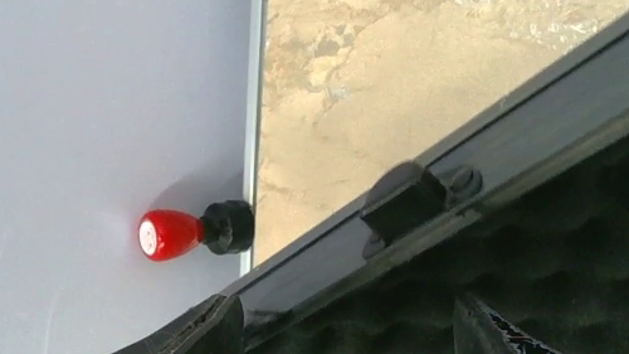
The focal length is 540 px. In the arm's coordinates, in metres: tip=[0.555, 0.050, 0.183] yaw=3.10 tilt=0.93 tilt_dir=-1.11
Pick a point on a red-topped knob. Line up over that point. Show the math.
Red-topped knob: pixel (169, 229)
Spot straight below the gripper: (347, 304)
Error right in the picture ≈ -0.227 m
Error up in the picture ≈ 0.002 m
Picture right, in the arm's axes = (cos(yaw), sin(yaw)) = (cos(3.10), sin(3.10)) = (-0.999, 0.042)
Picture up, in the arm's axes = (-sin(yaw), cos(yaw)) = (-0.042, -0.999)
Move = error right × picture right + error up × picture up = -0.227 × (-0.999, 0.042) + 0.002 × (-0.042, -0.999) = (0.227, -0.012) m
Goal = tip + move = (0.555, 0.050) + (0.227, -0.012) = (0.782, 0.038) m
Distance to move = √(0.227² + (-0.012)²) = 0.227 m
Lined up before the move (within 0.02 m)? 0.227 ≥ 0.02, so no
